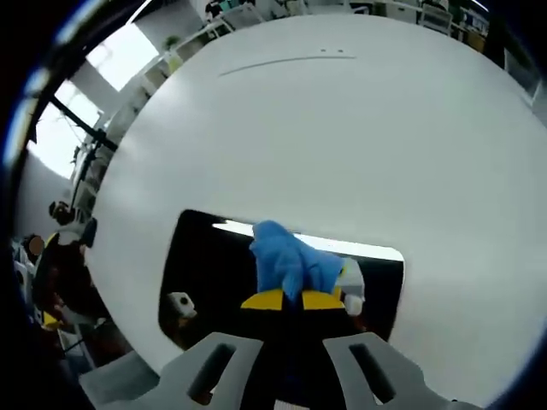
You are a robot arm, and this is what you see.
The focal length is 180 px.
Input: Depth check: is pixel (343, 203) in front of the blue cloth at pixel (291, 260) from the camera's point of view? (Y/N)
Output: N.
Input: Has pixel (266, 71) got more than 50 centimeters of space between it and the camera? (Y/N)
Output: N.
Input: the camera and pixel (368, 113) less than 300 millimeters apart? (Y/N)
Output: Y.
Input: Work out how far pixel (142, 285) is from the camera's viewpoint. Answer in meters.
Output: 0.18 meters.
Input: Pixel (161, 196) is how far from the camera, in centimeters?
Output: 22 centimeters.
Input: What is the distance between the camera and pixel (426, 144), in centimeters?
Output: 14 centimeters.
